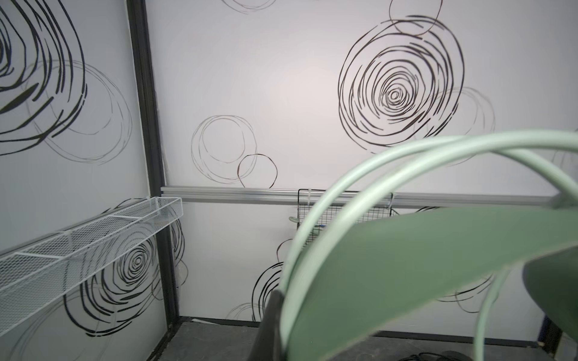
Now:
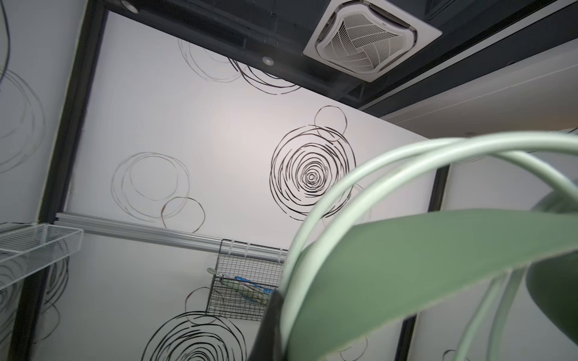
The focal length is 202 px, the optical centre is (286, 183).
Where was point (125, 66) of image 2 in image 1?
[171, 32]
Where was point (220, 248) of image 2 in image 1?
[299, 199]
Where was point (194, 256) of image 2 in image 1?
[276, 210]
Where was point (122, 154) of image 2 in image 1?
[192, 124]
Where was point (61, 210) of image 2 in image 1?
[163, 185]
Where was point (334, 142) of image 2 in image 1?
[424, 34]
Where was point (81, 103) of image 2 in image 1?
[148, 83]
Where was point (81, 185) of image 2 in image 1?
[171, 161]
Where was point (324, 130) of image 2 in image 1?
[406, 22]
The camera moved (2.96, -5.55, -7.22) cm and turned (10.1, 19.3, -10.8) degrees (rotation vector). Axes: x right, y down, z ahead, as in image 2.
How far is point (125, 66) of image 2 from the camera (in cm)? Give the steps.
Same point in image 1: (171, 32)
Lens distortion: small, but non-square pixels can throw off triangulation
Estimated depth ≈ 56.0 cm
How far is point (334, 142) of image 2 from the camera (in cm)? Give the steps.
Same point in image 1: (424, 34)
Lens distortion: small, but non-square pixels can throw off triangulation
Estimated depth ≈ 71.4 cm
